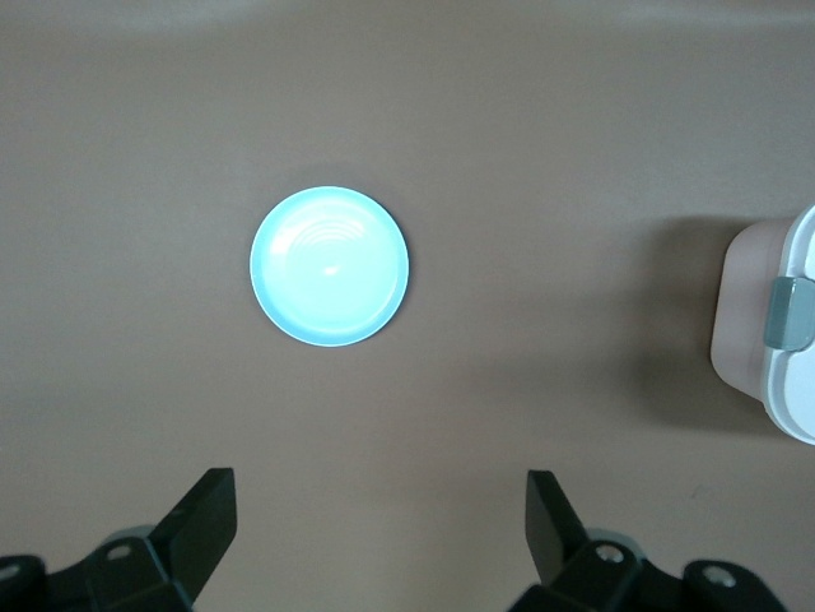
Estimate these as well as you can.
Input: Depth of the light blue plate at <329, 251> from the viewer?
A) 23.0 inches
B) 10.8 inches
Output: A)
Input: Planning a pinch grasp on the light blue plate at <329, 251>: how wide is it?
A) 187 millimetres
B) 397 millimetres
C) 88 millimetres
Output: A)
